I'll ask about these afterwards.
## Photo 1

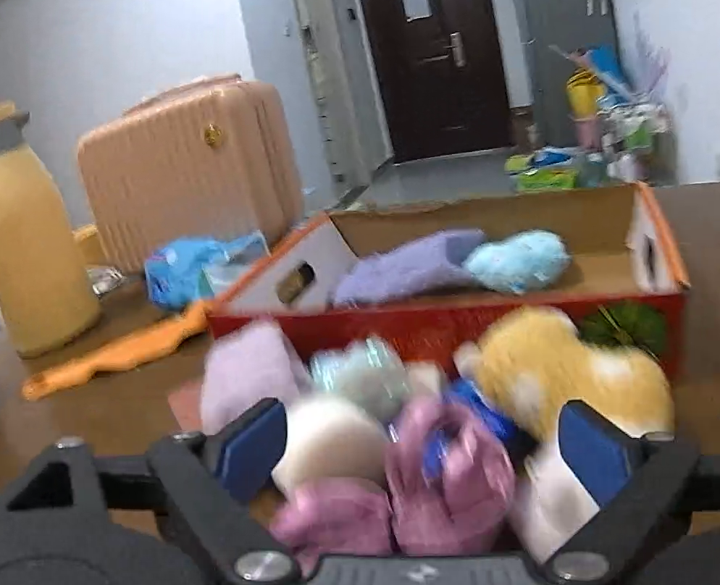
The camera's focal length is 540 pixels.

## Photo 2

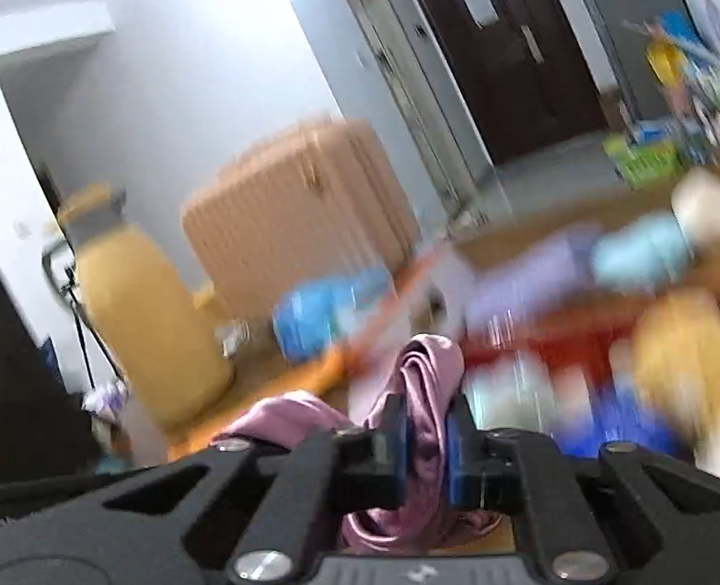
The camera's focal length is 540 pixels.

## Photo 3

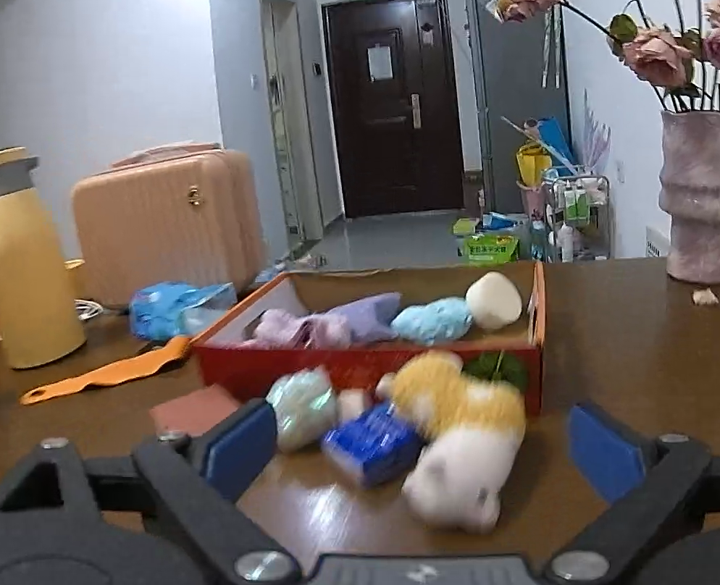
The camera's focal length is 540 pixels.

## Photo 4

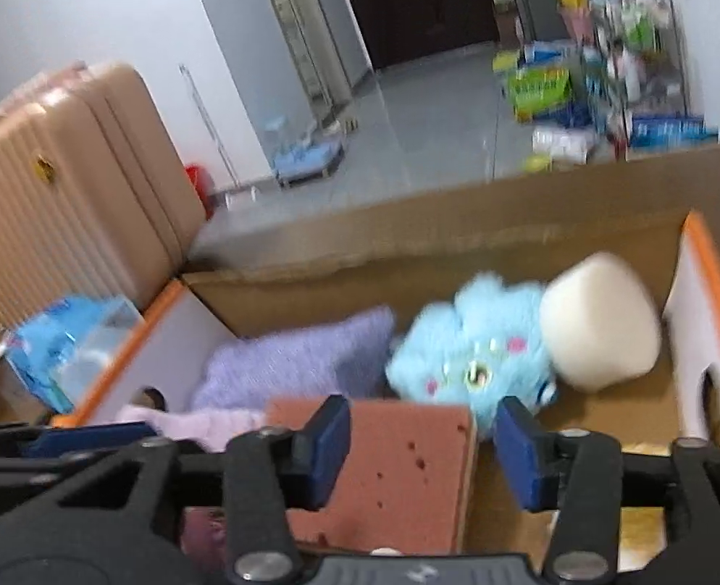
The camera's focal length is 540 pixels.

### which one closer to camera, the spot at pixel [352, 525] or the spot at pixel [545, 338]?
The spot at pixel [352, 525]

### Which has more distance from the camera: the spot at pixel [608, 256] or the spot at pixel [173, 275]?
The spot at pixel [173, 275]

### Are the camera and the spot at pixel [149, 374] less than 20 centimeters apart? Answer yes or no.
No

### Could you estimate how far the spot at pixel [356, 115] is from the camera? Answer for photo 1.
419.6 centimeters

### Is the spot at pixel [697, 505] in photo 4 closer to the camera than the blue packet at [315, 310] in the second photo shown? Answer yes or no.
Yes

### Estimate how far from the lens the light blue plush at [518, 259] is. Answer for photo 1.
43.7 centimeters

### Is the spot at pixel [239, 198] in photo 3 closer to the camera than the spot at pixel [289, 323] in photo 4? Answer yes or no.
No

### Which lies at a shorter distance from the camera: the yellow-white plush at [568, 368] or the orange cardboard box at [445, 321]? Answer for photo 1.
The yellow-white plush

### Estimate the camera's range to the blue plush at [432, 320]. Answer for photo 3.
57.8 centimeters

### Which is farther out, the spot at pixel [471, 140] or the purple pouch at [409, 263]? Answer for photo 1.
The spot at pixel [471, 140]

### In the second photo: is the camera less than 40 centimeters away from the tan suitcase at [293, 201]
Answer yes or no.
No

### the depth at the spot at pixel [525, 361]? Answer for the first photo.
24.7 centimeters

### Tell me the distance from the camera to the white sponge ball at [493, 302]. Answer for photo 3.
58.4 centimeters

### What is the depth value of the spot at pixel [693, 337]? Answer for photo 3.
50.4 centimeters

